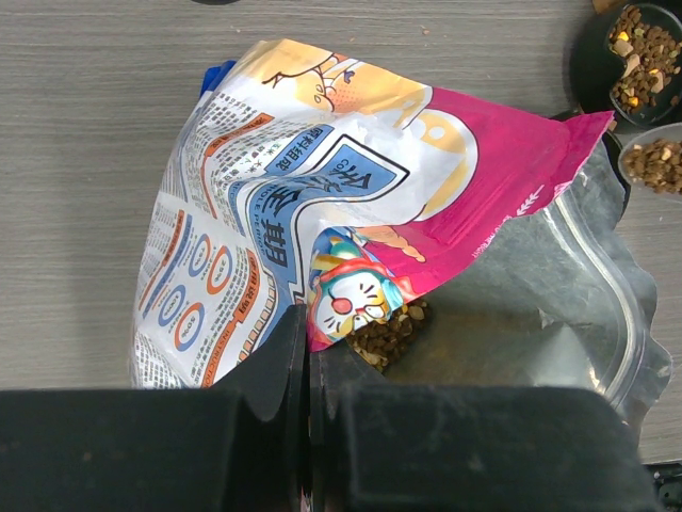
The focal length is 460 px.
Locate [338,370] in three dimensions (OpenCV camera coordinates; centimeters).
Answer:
(-0.1, 2.3, 9.1)

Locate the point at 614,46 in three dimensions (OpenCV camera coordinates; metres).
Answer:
(0.250, -0.192, 0.434)

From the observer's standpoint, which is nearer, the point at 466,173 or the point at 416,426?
the point at 416,426

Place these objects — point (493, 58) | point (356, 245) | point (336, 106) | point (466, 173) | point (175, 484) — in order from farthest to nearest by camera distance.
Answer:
point (493, 58), point (336, 106), point (466, 173), point (356, 245), point (175, 484)

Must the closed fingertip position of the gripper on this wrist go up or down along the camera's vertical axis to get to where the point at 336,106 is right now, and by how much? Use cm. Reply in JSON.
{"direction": "up", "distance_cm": 8.6}

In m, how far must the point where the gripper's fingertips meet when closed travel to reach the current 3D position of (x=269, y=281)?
0.022

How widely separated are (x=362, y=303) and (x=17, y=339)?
41.7 centimetres

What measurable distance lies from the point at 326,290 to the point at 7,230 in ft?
1.291

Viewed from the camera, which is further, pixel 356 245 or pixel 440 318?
pixel 440 318

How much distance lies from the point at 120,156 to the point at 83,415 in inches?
16.61

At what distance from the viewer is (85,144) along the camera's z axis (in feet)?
1.290

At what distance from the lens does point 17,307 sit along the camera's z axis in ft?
1.313

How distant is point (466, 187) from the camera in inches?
6.38

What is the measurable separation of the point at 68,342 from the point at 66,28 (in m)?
0.279

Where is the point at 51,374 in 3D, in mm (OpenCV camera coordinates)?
(-272, 112, 414)

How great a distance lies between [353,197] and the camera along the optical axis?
0.532 feet

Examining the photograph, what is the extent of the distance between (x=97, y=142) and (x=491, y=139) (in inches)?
14.03

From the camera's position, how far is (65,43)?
14.93 inches

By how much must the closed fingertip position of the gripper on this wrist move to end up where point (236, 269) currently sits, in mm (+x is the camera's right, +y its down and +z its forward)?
(-30, -13, 32)

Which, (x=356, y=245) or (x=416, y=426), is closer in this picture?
(x=416, y=426)

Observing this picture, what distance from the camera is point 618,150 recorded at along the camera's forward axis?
435 mm

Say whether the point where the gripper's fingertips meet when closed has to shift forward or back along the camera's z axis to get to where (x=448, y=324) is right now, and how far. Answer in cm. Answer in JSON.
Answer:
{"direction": "forward", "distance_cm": 27.1}

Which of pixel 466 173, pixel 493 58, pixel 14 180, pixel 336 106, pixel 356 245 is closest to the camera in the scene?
pixel 356 245

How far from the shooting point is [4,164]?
0.382 metres

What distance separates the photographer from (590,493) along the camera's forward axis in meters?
0.030

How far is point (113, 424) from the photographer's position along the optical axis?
0.104ft

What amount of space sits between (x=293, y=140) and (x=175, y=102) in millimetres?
264
